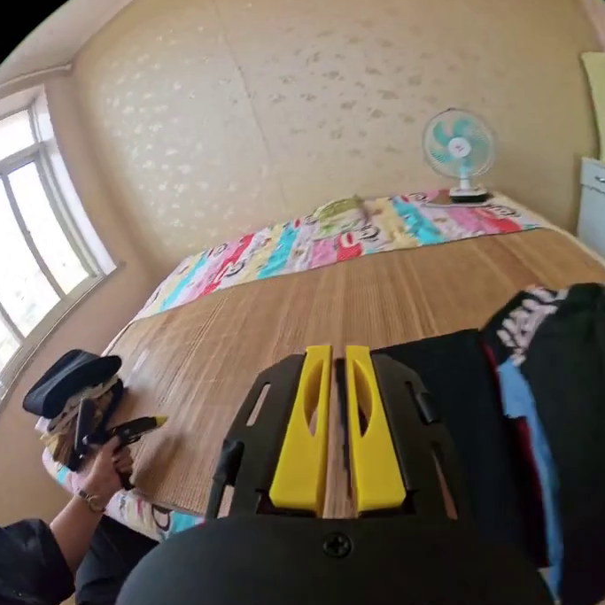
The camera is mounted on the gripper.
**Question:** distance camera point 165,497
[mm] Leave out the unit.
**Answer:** 468

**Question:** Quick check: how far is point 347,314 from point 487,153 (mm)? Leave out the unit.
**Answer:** 1458

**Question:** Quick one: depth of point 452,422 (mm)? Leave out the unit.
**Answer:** 318

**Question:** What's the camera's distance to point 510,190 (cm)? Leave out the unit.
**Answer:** 141.5

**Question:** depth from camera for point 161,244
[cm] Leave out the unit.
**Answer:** 250.7

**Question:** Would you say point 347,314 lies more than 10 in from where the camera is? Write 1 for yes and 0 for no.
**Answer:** 1

